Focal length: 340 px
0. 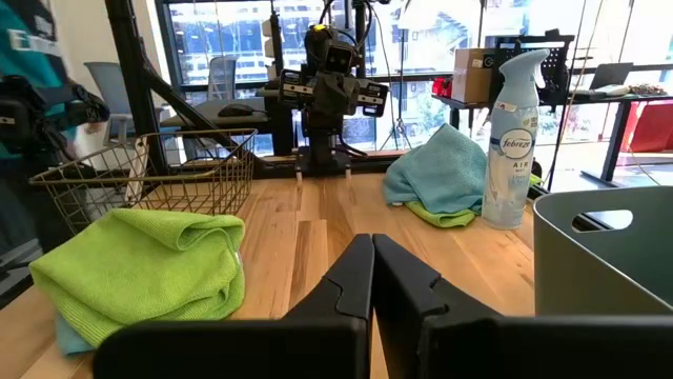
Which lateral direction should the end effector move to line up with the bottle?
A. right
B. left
A. right
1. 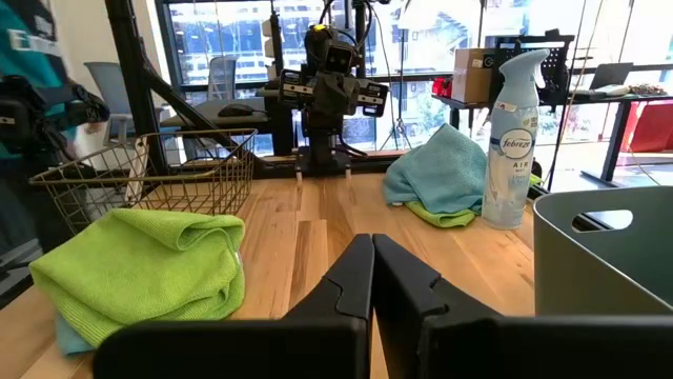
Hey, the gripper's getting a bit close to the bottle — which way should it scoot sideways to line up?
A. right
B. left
A. right
